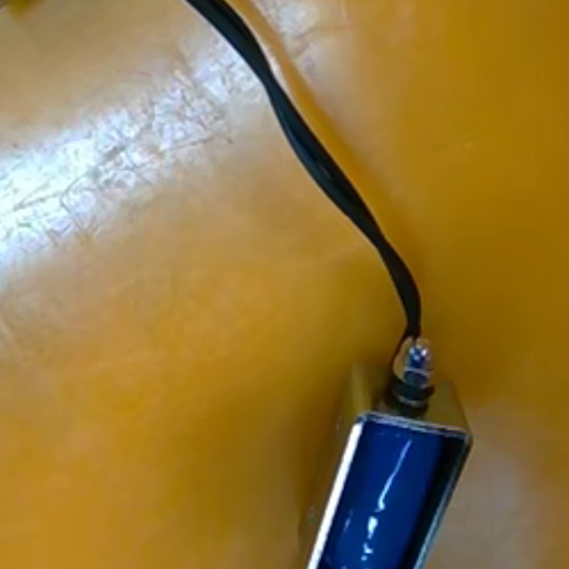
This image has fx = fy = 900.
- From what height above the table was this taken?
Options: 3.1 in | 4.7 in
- 4.7 in
